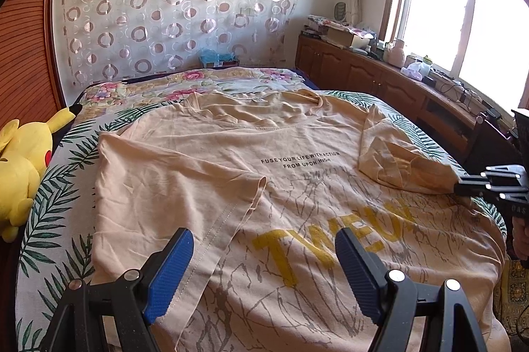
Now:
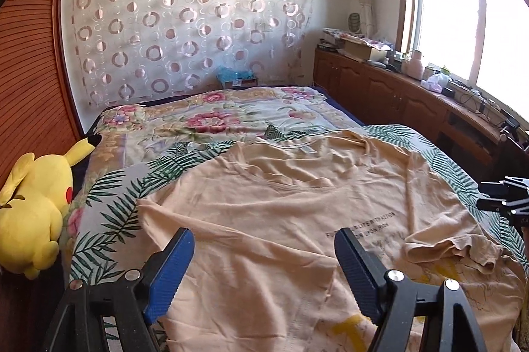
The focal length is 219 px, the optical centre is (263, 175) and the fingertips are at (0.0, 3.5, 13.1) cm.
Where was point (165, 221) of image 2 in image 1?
[119, 144]
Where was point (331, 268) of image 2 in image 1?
[255, 180]
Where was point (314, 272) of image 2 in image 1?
[238, 184]
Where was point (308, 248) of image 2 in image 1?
[239, 167]
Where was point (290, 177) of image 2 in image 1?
[237, 118]
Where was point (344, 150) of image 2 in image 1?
[297, 103]
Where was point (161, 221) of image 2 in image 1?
[116, 144]
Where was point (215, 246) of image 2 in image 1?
[156, 164]
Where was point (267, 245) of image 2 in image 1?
[200, 163]
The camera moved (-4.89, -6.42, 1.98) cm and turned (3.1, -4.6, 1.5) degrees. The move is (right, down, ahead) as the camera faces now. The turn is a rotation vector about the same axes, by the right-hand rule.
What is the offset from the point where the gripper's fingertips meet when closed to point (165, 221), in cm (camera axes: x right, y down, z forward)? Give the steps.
Match in image 1: (119, 144)
Lens distortion: too large to triangulate
Depth ≈ 19.6 cm
Right of the camera ≈ -9.6 cm
Down from the camera ≈ 4.5 cm
Offset = (right, down, depth) - fingertips = (-9.6, 4.5, 19.6) - (0.0, 3.5, 13.1) = (-9.6, 1.0, 6.5) cm
Is that point where the fingertips would close? no
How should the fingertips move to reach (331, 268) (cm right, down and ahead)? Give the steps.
Match in image 1: (255, 180)
Lens distortion: too large to triangulate
Depth ≈ 17.4 cm
Right of the camera ≈ 5.9 cm
Down from the camera ≈ 8.1 cm
Offset = (right, down, depth) - fingertips = (5.9, 8.1, 17.4) - (0.0, 3.5, 13.1) = (5.9, 4.6, 4.3) cm
Is that point where the fingertips would close? no
